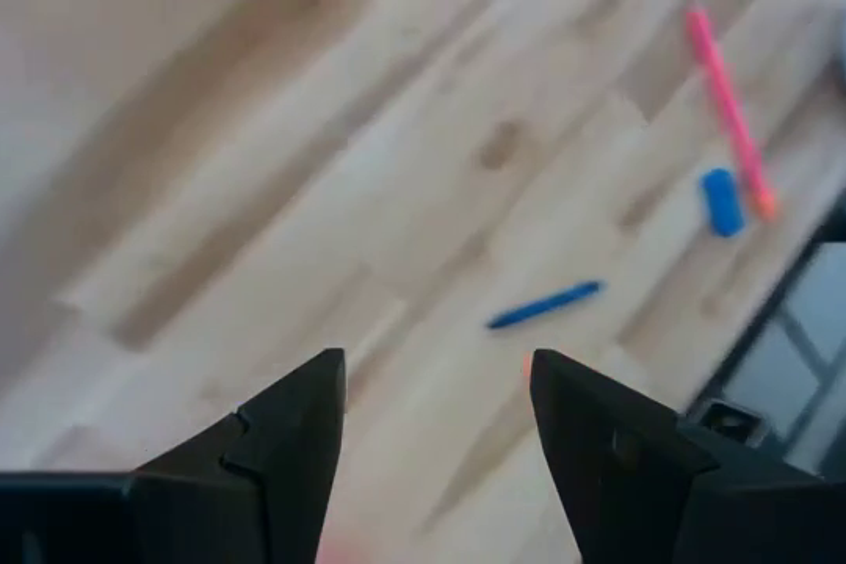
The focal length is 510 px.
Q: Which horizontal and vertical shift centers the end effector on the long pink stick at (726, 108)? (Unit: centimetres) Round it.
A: 23 right / 5 up
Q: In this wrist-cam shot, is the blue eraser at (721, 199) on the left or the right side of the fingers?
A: right
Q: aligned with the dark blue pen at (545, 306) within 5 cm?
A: nope
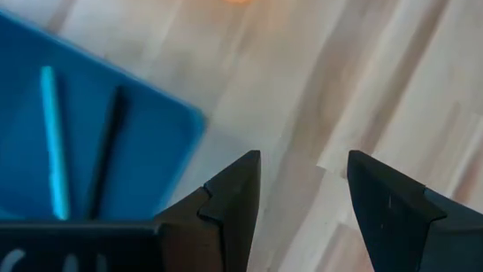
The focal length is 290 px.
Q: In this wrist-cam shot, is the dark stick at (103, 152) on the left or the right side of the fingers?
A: left
